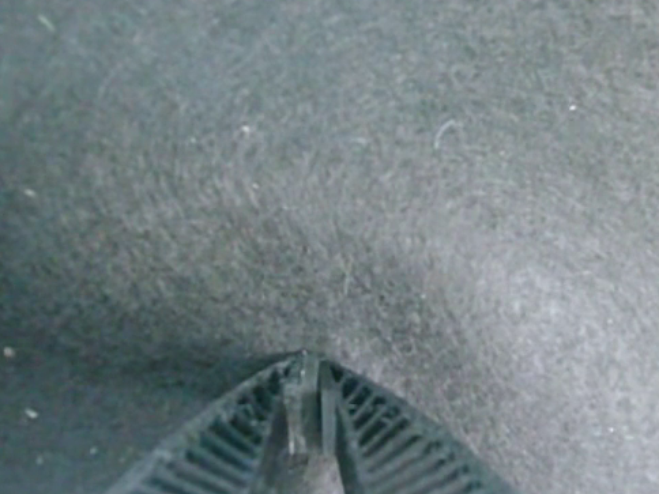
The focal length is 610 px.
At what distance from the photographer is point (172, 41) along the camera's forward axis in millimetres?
134

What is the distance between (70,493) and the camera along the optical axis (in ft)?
0.454

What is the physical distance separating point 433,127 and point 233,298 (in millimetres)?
60

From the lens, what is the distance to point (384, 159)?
14.0 cm

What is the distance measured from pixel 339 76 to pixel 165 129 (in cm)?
3.9

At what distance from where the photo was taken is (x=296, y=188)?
137mm

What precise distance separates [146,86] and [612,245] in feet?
0.355

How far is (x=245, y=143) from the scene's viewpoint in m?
0.136

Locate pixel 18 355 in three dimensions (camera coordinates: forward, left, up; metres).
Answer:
(0.137, 0.067, -0.024)

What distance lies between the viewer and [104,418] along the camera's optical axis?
140 mm

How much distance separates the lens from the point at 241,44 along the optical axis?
13.5 cm

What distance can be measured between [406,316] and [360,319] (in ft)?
0.036

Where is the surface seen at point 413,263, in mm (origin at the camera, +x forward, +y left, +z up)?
(141, -19, -4)

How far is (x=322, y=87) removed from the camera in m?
0.138

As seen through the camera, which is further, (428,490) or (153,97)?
(153,97)

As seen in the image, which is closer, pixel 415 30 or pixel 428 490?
pixel 428 490

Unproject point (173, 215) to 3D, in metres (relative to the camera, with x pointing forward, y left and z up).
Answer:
(0.136, 0.034, 0.007)

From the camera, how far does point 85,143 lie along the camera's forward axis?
0.438ft

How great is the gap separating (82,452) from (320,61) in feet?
0.333

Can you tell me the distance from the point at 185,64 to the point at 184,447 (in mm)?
78

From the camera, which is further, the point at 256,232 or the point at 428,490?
the point at 256,232
